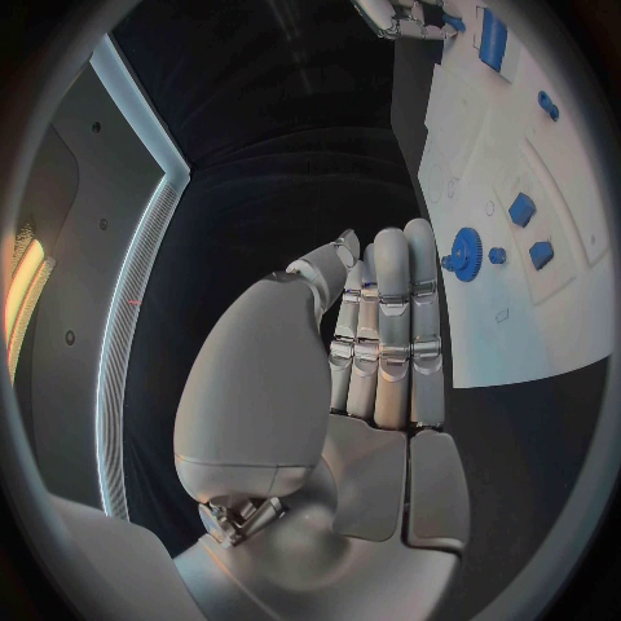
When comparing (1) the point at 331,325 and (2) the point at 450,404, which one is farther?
(1) the point at 331,325

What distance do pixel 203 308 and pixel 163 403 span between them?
1.618 ft

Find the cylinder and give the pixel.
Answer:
(492, 39)

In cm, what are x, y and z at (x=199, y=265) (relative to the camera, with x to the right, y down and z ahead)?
(-61.9, -19.6, 83.2)

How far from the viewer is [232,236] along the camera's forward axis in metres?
0.823

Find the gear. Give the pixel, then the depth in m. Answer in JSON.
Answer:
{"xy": [465, 252], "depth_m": 0.173}

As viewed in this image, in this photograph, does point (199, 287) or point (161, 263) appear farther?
point (161, 263)

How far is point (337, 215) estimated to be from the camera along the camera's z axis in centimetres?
70.6

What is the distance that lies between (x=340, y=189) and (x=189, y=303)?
886mm

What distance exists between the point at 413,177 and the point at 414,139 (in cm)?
8.4

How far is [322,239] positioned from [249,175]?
0.715 m

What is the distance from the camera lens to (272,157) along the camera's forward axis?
38.17 inches

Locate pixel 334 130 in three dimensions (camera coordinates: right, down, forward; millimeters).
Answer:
(143, -957, 923)

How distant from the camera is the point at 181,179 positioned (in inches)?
48.03

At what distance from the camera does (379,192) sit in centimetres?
70.6

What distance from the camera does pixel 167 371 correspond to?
71.6 centimetres

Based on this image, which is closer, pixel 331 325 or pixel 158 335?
pixel 331 325

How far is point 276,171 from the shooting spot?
0.905 meters

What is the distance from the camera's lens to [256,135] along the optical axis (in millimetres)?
1081
